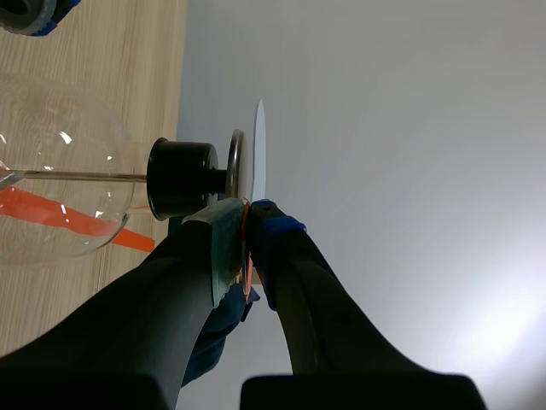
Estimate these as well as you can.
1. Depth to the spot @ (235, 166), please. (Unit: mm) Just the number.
138
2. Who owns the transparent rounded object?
The photo can't show who owns it.
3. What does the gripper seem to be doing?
Holding a thin white object
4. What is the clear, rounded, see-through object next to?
A black cylinder
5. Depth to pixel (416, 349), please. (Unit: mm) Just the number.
1479
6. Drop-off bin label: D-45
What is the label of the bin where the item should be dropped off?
The drop-off bin is labelled D-45.
